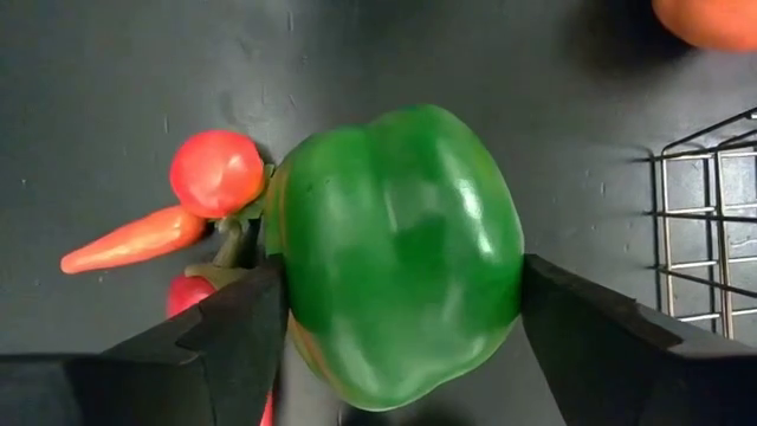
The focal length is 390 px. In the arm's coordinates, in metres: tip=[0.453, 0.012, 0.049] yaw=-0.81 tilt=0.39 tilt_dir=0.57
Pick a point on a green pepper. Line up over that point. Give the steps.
Green pepper: at (396, 247)
Where the gripper would land: (413, 276)
Error right in the picture ≈ -0.007 m
Error up in the picture ≈ 0.009 m
Picture right, in the arm's axes = (cos(yaw), sin(yaw)) = (cos(-0.81), sin(-0.81)) = (0.689, -0.724)
Picture up, in the arm's axes = (-sin(yaw), cos(yaw)) = (0.724, 0.689)
Move = error right · picture right + error up · picture up = -0.007 · (0.689, -0.724) + 0.009 · (0.724, 0.689) = (0.002, 0.011) m
Goal = tip + move = (0.453, 0.012) + (0.002, 0.011) = (0.455, 0.023) m
Distance to move = √(0.002² + 0.011²) = 0.011 m
Lined up before moving (within 0.02 m)? 0.011 < 0.02, so yes
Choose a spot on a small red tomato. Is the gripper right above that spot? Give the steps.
Small red tomato: at (217, 172)
Where the gripper would land: (413, 276)
Error right in the picture ≈ -0.062 m
Error up in the picture ≈ 0.031 m
Picture right, in the arm's axes = (cos(yaw), sin(yaw)) = (cos(-0.81), sin(-0.81)) = (0.689, -0.724)
Picture up, in the arm's axes = (-sin(yaw), cos(yaw)) = (0.724, 0.689)
Move = error right · picture right + error up · picture up = -0.062 · (0.689, -0.724) + 0.031 · (0.724, 0.689) = (-0.020, 0.066) m
Goal = tip + move = (0.453, 0.012) + (-0.020, 0.066) = (0.433, 0.078) m
Distance to move = √((-0.020)² + 0.066²) = 0.069 m
Lined up (within 0.02 m)? 0.069 ≥ 0.02, so no
